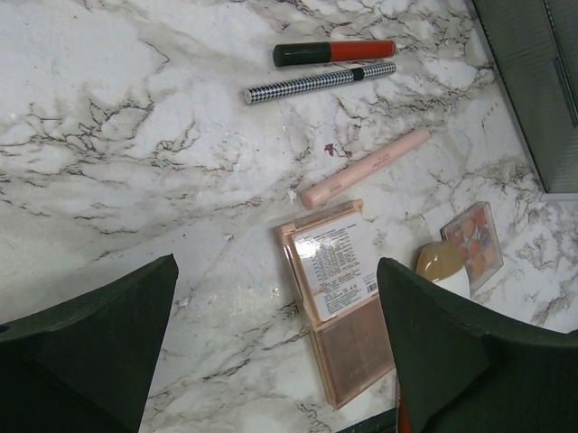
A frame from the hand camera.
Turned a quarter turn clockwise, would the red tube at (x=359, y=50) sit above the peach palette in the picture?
Yes.
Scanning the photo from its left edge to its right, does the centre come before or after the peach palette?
Before.
